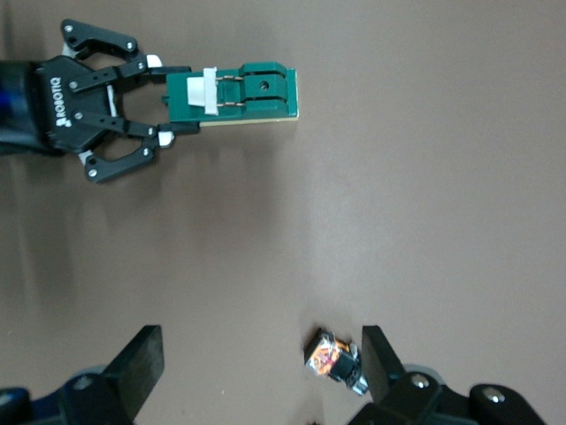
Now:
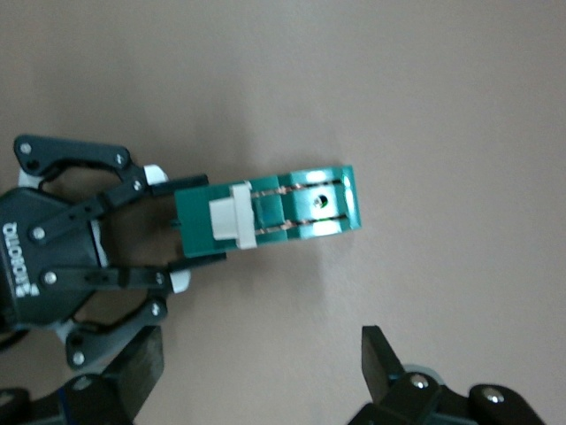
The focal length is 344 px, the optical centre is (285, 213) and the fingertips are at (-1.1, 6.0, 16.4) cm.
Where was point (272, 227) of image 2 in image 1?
[230, 103]
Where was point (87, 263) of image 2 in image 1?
[103, 111]
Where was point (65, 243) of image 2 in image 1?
[89, 96]
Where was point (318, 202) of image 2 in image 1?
[262, 85]
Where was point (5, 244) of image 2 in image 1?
[51, 90]
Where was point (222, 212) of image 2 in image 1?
[195, 85]
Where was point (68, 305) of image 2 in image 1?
[88, 138]
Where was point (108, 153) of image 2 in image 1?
[122, 40]
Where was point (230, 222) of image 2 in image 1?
[200, 94]
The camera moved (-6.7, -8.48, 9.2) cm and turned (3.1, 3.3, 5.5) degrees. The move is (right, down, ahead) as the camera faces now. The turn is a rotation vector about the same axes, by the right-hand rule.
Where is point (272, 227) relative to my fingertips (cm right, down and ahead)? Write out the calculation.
Match in image 1: (230, 103)
Lens distortion: small
Corrected for the turn = (230, 103) rotated by (-3.1, -3.3, -5.5) degrees = (201, 129)
Shift in y = 129 - 227 = -98 px
Pixels from centre = 129 - 213 = -84 px
Depth = (focal length × move down - pixels from centre × move ahead) / shift = (344 × (-8.48) - (-84) × 9.2) / (-98) = (-2917.12 - (-772.8)) / (-98) = -2144.32 / (-98) = 21.9 cm
Right of the camera = (x - centre x) × depth / focal length = (272 - 285) × 21.9 / 344 = -0.8 cm
Down from the camera = (y - centre y) × depth / focal length = (227 - 213) × 21.9 / 344 = 0.9 cm
Offset = (right, down, depth) - fingertips = (-0.8, 0.9, 21.9) - (-1.1, 6.0, 16.4) = (0.3, -5.1, 5.5) cm
If I closed now, would that point be between the fingertips? no
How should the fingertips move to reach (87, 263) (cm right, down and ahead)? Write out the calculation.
Match in image 1: (103, 111)
Lens distortion: small
Corrected for the turn = (103, 111) rotated by (-3.1, -3.3, -5.5) degrees = (71, 147)
Shift in y = 147 - 263 = -116 px
Pixels from centre = 147 - 213 = -66 px
Depth = (focal length × move down - pixels from centre × move ahead) / shift = (344 × (-8.48) - (-66) × 9.2) / (-116) = (-2917.12 - (-607.2)) / (-116) = -2309.92 / (-116) = 19.9 cm
Right of the camera = (x - centre x) × depth / focal length = (87 - 285) × 19.9 / 344 = -11.5 cm
Down from the camera = (y - centre y) × depth / focal length = (263 - 213) × 19.9 / 344 = 2.9 cm
Offset = (right, down, depth) - fingertips = (-11.5, 2.9, 19.9) - (-1.1, 6.0, 16.4) = (-10.4, -3.1, 3.5) cm
If I closed now, would that point be between the fingertips? no
